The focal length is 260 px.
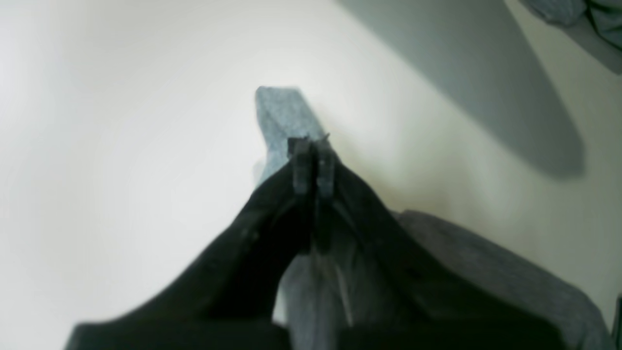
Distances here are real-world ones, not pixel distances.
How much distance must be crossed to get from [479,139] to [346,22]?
0.164 m

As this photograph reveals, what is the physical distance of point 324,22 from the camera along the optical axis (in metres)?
0.251

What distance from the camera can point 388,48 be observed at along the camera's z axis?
0.249 metres

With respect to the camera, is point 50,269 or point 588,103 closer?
point 50,269

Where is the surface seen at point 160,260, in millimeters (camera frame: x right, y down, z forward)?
(-96, 51, 161)

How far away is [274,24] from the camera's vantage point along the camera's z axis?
0.797 ft

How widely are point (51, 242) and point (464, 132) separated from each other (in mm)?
305

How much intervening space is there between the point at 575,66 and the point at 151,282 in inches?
16.80

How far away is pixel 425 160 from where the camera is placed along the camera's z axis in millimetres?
208

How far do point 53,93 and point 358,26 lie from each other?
25.8cm

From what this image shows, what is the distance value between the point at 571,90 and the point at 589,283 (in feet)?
0.613

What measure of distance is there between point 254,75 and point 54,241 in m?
0.176

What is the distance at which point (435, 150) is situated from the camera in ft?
0.697

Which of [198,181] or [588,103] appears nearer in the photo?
[198,181]

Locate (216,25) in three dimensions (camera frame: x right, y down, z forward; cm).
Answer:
(-8.9, -13.7, 23.5)

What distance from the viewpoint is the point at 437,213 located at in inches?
7.66

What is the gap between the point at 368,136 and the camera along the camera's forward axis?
209 millimetres

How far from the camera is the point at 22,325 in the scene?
0.467 feet

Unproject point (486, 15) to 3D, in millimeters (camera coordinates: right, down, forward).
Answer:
(186, -177, 284)

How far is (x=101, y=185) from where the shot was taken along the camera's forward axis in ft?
0.568

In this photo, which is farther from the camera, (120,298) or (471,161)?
(471,161)
